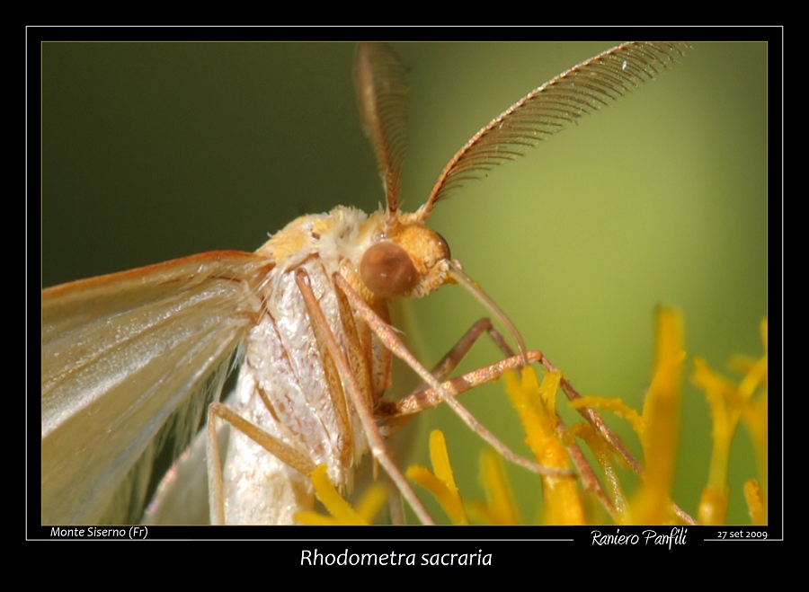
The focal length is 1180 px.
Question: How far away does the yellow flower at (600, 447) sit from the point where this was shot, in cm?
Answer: About 2cm.

